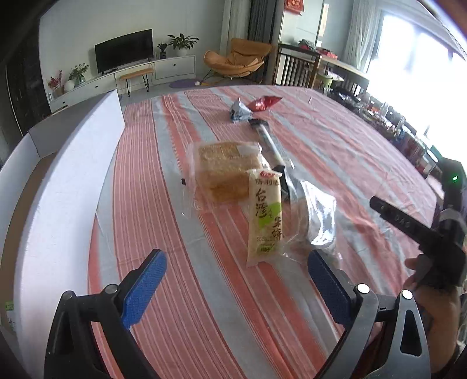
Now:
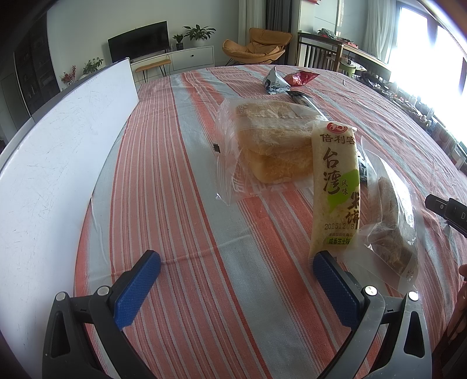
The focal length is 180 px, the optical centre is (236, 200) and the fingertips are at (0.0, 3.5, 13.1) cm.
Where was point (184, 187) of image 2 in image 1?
[163, 205]
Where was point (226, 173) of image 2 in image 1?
[189, 198]
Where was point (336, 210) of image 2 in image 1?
[265, 228]
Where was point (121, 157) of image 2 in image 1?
[116, 180]
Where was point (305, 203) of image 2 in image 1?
[243, 216]
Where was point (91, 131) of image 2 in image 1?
[92, 160]
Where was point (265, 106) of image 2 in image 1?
[217, 149]
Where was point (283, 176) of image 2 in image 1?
[228, 198]
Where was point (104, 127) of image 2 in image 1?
[100, 155]
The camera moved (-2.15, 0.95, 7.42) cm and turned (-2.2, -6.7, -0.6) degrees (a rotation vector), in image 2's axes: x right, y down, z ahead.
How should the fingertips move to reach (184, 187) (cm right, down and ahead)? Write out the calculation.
Same point in image 1: (163, 205)
Lens distortion: too large to triangulate
Depth ≈ 14.7 cm
Right of the camera ≈ -4.4 cm
Down from the camera ≈ -1.1 cm
Offset = (right, down, depth) − fingertips = (-4.4, -1.1, 14.7) − (0.0, 3.5, 13.1) = (-4.4, -4.6, 1.6) cm
Is that point where the fingertips would close? no
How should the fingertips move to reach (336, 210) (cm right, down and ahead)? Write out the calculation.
Same point in image 1: (265, 228)
Lens distortion: too large to triangulate
Depth ≈ 9.9 cm
Right of the camera ≈ 6.2 cm
Down from the camera ≈ 0.7 cm
Offset = (right, down, depth) − fingertips = (6.2, 0.7, 9.9) − (0.0, 3.5, 13.1) = (6.2, -2.8, -3.2) cm
Is that point where the fingertips would close? no
